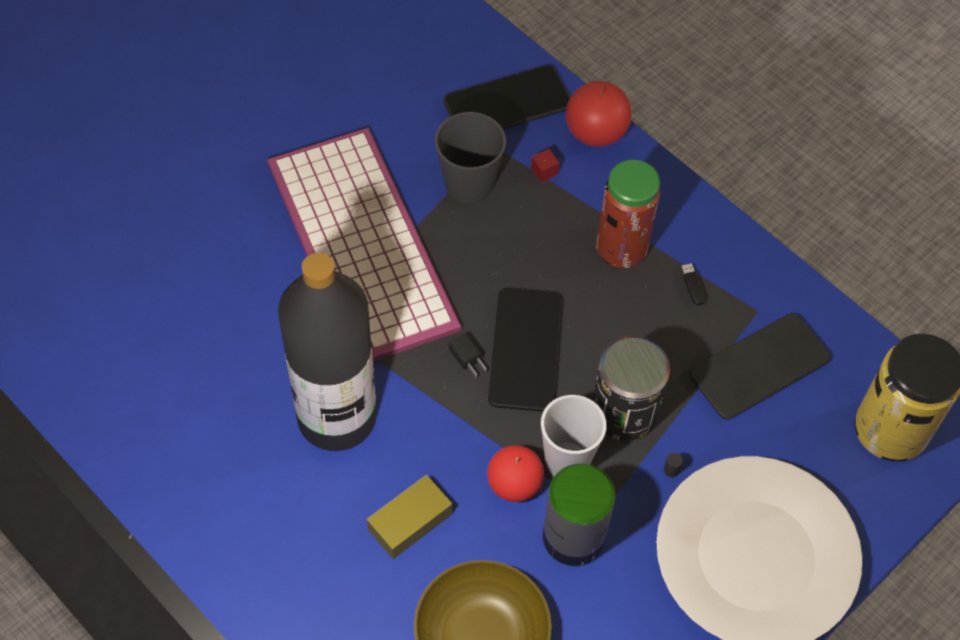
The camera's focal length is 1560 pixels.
**Let me know the depth of the block located at (x=409, y=517).**
Around 1.63m.

**Let me know the depth of the USB stick located at (x=693, y=285).**
Around 1.80m.

**Let me know the depth of the can located at (x=631, y=386).**
Around 1.62m.

